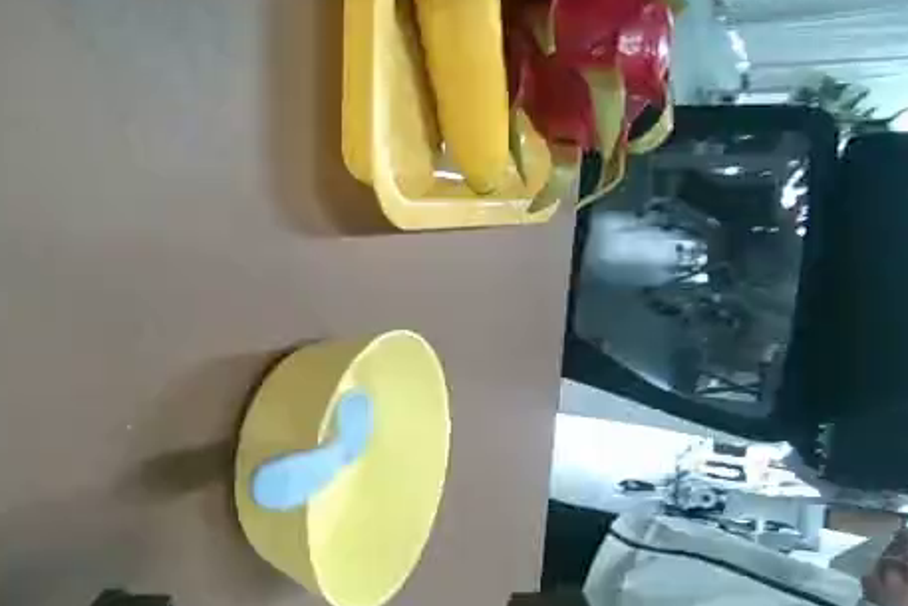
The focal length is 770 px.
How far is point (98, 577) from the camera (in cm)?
25.3
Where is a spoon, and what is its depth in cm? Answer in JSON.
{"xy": [285, 481], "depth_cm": 23.6}
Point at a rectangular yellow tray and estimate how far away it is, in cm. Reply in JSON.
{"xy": [386, 34], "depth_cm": 31.0}
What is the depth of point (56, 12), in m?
0.214
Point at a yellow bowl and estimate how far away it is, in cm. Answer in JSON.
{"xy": [352, 547], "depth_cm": 34.3}
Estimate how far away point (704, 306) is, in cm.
114.3
